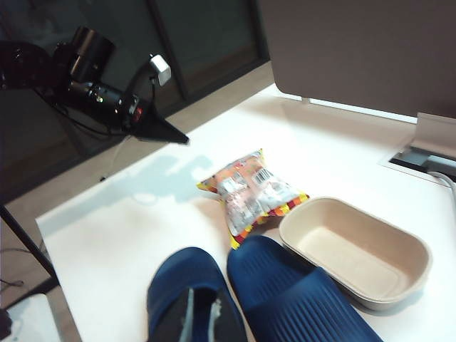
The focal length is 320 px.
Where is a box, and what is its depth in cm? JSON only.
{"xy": [357, 250], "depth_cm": 45.4}
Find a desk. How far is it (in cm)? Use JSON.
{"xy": [128, 235], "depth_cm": 61.1}
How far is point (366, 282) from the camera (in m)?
0.412
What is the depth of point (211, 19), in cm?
295.6
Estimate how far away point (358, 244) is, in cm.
46.1
